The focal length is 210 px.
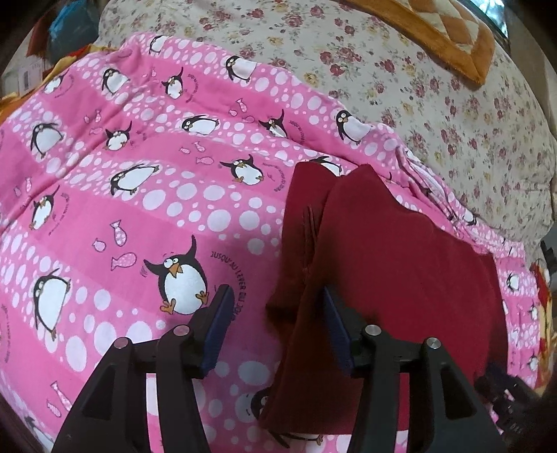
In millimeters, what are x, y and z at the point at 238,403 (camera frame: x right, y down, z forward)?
(-23, 101, 96)

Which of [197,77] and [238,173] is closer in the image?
[238,173]

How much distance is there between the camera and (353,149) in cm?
28.3

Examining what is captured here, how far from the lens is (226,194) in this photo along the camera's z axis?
0.192m

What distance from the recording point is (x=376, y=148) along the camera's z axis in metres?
0.280

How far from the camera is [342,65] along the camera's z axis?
25.7 cm

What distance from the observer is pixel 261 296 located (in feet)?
0.471

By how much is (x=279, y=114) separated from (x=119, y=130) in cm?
23.6

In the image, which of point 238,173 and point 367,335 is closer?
point 367,335

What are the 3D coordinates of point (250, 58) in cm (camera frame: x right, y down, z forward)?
(-4.6, -29.0, 26.4)

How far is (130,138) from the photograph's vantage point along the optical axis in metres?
0.217

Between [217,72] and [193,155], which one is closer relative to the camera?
[193,155]

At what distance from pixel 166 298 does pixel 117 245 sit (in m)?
0.060

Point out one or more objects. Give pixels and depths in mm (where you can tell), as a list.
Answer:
- floral bedsheet [400, 87]: 264 mm
- pink penguin-print blanket [139, 194]: 158 mm
- orange quilted cushion [445, 31]
- dark red garment [400, 264]

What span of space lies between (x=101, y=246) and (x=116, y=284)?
0.120 feet

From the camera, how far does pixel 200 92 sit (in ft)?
0.881

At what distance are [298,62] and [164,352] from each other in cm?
38.6

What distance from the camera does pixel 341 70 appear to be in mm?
260
